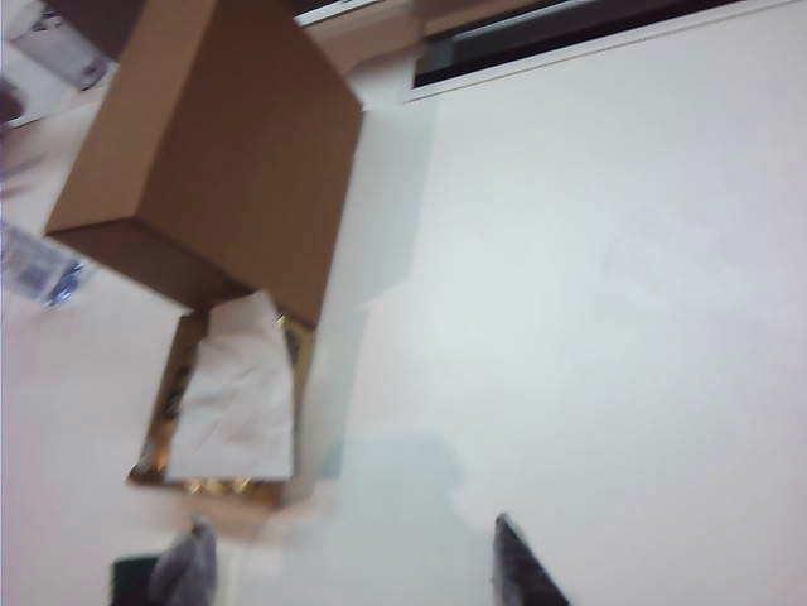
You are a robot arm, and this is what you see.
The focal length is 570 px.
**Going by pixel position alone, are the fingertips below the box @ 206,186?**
Yes.

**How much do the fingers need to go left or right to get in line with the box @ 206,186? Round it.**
Lining my fingers up with the box @ 206,186 takes a sideways move of 5 inches left.

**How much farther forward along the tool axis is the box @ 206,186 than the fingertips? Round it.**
Depth-wise, along the approach, the box @ 206,186 lies in front of the fingers by 11 inches.

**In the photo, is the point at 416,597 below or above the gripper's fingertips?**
In the photo, the point at 416,597 is below the gripper's fingertips.

